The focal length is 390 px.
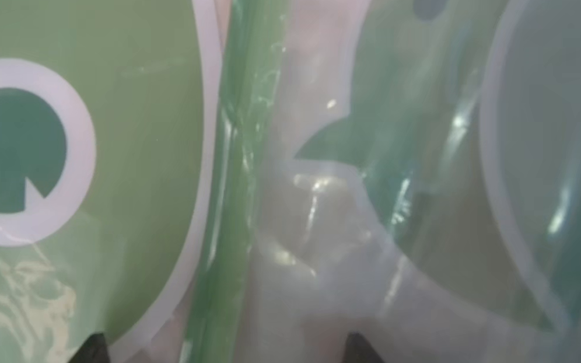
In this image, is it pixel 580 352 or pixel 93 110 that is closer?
pixel 93 110

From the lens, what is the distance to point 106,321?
0.096 metres

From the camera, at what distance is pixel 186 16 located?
3.54 inches

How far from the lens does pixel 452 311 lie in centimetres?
10.5

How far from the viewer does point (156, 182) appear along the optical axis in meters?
0.093

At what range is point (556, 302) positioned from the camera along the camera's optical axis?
108mm

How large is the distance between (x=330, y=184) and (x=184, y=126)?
0.124ft

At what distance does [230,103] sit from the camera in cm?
9.3

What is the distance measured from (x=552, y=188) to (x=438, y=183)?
0.089ft

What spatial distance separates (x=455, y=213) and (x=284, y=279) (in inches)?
1.73

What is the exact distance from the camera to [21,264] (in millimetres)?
92

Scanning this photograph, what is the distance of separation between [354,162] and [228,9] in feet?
0.152

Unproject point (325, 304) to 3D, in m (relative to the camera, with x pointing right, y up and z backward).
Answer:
(0.008, -0.027, -0.100)

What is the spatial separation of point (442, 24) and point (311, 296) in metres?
0.068

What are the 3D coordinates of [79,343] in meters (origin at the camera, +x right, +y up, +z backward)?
(-0.054, -0.038, -0.096)

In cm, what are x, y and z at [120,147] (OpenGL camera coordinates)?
(-4.2, 0.8, -9.1)

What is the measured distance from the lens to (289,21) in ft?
0.305

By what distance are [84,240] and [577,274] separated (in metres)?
0.120

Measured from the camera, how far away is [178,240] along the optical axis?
3.73 inches
